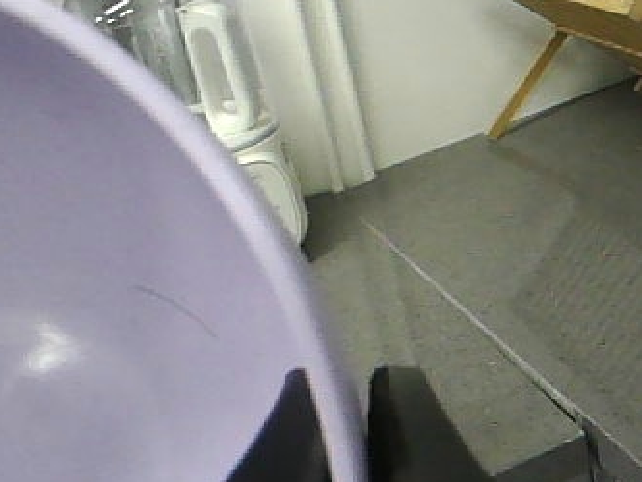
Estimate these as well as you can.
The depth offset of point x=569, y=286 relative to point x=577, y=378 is 13.8 cm.
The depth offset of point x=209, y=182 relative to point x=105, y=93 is -2.0 cm.
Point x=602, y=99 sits 139.4 cm from the camera.
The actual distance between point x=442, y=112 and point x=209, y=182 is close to 126.3 cm.
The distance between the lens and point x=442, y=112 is 135.1 cm.
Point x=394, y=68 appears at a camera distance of 129.6 cm.
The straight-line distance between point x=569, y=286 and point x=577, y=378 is 15.9 cm.
